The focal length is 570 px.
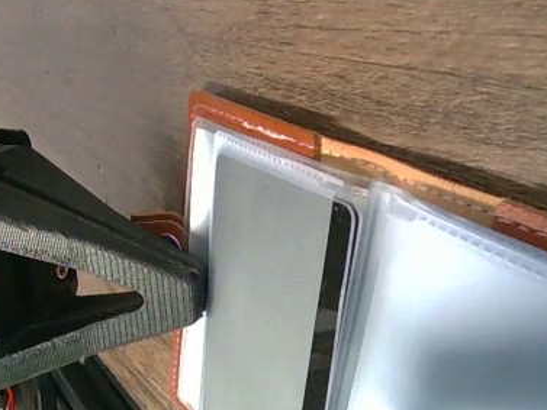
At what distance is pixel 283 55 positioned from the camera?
13.5 cm

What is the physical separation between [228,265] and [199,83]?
56mm

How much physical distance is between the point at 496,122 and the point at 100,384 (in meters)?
0.249

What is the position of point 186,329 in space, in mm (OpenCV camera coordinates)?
(-26, 38, 168)

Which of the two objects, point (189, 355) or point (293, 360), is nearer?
point (293, 360)

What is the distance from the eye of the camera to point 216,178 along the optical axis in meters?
0.147

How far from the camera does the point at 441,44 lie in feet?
0.329

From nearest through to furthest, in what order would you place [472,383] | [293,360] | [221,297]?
[472,383], [293,360], [221,297]

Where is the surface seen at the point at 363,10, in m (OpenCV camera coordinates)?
(0.018, -0.038, 0.114)

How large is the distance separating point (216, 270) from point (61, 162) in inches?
6.38

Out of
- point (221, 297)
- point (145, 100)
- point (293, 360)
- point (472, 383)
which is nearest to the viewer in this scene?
point (472, 383)

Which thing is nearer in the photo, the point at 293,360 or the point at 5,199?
the point at 293,360

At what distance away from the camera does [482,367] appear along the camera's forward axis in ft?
0.284

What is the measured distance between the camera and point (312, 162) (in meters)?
0.120

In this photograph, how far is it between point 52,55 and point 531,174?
24.4cm

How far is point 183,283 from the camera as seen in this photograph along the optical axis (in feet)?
0.498

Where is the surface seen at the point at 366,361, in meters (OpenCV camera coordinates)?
(0.018, 0.030, 0.107)

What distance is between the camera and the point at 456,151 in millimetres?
99

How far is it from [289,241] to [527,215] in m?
0.052

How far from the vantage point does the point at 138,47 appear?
198 millimetres

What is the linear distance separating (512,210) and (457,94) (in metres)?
0.023

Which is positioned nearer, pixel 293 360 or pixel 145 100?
pixel 293 360

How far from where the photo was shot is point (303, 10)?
0.128m
